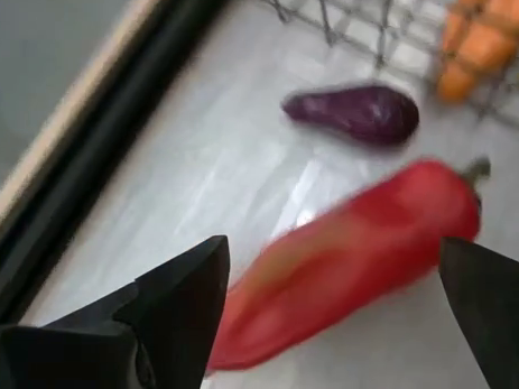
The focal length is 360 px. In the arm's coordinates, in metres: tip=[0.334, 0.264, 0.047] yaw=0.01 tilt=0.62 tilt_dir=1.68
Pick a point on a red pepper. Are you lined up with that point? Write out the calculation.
Red pepper: pixel (362, 250)
Spot straight below the gripper: (333, 256)
Error right in the image ≈ 0.010 m
Error up in the image ≈ 0.002 m
Image right, in the arm's axes = (cos(yaw), sin(yaw)) = (cos(0.01), sin(0.01)) = (1.000, 0.010)
Image up, in the arm's axes = (-sin(yaw), cos(yaw)) = (-0.010, 1.000)
Move = error right * image right + error up * image up = 0.010 * (1.000, 0.010) + 0.002 * (-0.010, 1.000) = (0.010, 0.002) m
New position = tip + move = (0.334, 0.264) + (0.010, 0.002) = (0.344, 0.266) m
Distance to move = sqrt(0.010^2 + 0.002^2) = 0.010 m
Lined up (within 0.02 m)? 0.010 < 0.02, so yes
